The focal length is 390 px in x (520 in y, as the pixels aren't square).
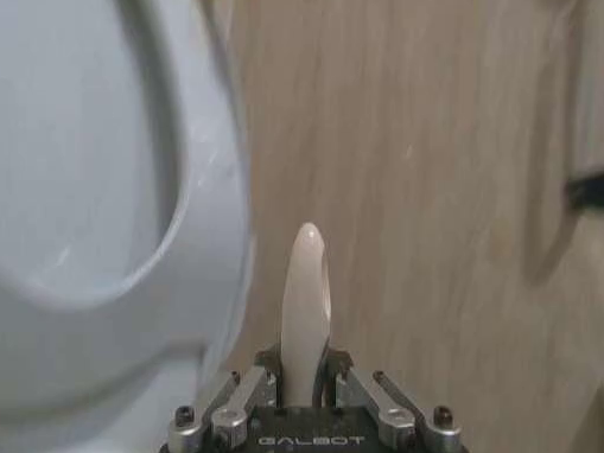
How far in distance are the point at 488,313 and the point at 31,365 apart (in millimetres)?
575

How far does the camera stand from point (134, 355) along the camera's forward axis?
353 mm

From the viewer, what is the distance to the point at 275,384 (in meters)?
0.170

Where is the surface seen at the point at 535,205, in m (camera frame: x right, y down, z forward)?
(0.339, -0.022, 0.572)

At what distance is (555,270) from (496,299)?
0.267 feet

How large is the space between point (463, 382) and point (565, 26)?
42.1 centimetres

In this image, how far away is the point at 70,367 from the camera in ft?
0.995

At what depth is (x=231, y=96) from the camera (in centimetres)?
47.6

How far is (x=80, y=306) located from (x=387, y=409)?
26.9 cm

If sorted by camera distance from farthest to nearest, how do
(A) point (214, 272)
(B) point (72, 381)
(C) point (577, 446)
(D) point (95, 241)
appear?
(C) point (577, 446), (A) point (214, 272), (D) point (95, 241), (B) point (72, 381)

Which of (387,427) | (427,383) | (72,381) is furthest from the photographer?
(427,383)

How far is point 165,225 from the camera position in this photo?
1.291ft

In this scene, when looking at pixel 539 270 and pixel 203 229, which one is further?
pixel 539 270

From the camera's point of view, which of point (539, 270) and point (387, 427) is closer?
point (387, 427)

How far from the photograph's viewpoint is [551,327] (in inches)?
21.41

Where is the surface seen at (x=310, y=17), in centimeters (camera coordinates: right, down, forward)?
(1.5, -34.0, 84.3)

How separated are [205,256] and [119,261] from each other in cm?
8.7

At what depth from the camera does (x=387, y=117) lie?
714 mm

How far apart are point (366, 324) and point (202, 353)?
1.138ft

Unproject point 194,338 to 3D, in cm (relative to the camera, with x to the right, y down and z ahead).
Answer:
(-11.9, 9.2, 41.1)

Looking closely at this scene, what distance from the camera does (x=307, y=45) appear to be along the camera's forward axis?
836 mm

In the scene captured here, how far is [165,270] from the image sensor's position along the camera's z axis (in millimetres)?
369
